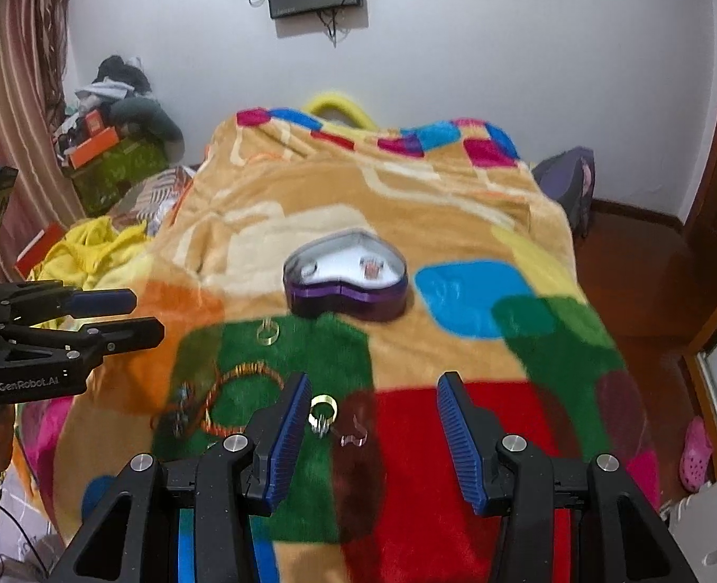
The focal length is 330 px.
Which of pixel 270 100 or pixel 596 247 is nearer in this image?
pixel 596 247

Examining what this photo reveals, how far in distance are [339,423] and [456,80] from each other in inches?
56.26

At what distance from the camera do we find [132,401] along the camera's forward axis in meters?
0.184

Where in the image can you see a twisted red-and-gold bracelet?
[244,390]

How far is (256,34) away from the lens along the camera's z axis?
1.090 metres

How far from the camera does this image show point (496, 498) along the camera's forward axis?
0.059 metres

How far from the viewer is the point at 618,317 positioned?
0.910 m

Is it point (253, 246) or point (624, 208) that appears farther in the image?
point (624, 208)

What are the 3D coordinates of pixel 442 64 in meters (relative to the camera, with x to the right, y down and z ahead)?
(0.343, -0.955, 1.099)

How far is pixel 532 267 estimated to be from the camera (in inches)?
11.45

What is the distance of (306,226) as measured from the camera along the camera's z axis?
0.372 meters

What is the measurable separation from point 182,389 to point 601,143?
5.836 ft

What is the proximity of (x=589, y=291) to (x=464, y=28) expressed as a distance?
1.164 m

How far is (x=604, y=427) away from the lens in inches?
6.36

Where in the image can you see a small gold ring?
[323,409]

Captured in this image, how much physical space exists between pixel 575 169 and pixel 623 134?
0.472 meters

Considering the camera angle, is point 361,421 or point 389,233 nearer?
point 361,421

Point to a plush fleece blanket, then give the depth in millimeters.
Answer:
(434, 215), 368 millimeters

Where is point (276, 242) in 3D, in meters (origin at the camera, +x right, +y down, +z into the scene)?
(-0.092, -0.056, 0.357)

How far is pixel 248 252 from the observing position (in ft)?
1.133
